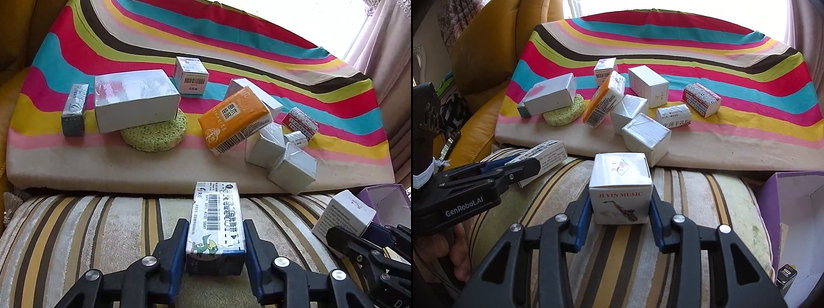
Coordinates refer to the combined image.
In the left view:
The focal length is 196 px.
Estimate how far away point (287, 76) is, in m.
0.517
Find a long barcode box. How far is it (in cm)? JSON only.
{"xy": [216, 220], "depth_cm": 10.9}
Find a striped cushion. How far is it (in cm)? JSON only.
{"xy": [90, 239], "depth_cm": 10.5}
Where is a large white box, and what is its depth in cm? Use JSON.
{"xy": [135, 103], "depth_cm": 16.5}
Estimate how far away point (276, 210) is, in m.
0.182
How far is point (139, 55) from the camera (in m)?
0.334
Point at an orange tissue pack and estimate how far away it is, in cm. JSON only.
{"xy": [236, 119], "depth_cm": 19.2}
